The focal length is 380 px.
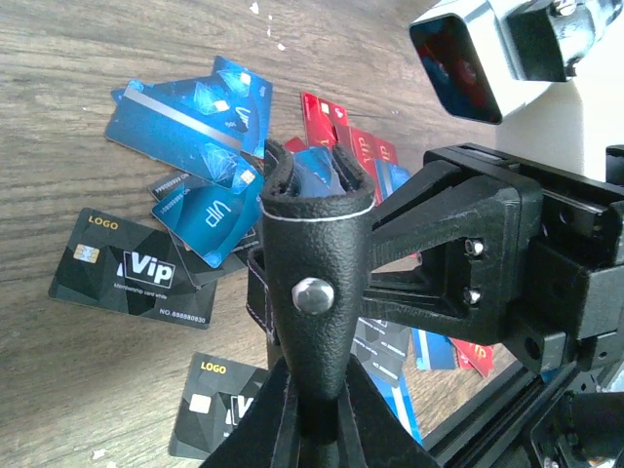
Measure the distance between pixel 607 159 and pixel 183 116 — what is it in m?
0.250

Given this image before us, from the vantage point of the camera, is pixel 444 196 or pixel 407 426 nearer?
pixel 444 196

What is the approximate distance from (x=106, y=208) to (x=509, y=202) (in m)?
0.209

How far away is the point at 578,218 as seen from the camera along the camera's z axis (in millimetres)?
121

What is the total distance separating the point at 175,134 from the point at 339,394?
0.238 meters

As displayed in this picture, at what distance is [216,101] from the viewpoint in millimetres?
296

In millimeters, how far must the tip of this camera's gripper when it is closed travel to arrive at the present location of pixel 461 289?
78

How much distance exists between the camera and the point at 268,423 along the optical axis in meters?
0.060

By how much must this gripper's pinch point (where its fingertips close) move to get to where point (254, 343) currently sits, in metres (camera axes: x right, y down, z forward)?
(-0.040, 0.033, 0.150)

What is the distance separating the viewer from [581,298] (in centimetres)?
12.1

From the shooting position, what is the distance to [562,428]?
39.4 cm

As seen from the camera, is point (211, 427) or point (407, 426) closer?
point (211, 427)

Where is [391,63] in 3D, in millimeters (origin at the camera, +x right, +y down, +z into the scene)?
(98, -224, 491)

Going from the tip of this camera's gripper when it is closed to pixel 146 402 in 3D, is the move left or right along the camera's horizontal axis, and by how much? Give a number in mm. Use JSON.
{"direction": "left", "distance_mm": 89}

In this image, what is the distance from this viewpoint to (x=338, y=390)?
2.89 inches

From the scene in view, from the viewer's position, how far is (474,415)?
34.9 centimetres

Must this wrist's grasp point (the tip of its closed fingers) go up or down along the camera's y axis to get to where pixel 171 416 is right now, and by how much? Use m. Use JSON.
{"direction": "down", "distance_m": 0.061}

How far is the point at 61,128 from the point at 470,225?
0.230 metres

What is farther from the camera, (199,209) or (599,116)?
(199,209)

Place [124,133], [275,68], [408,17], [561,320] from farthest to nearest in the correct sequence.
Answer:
[408,17] → [275,68] → [124,133] → [561,320]

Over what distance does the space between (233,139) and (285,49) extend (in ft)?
0.462

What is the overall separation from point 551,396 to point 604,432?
0.177 feet

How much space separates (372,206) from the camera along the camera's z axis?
6.3 centimetres

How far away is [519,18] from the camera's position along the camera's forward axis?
112 mm

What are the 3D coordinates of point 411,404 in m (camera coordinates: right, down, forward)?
(0.077, 0.134, 0.305)

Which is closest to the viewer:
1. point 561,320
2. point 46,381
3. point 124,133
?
point 561,320

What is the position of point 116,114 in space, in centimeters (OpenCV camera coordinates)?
(-12.8, -7.9, 24.4)
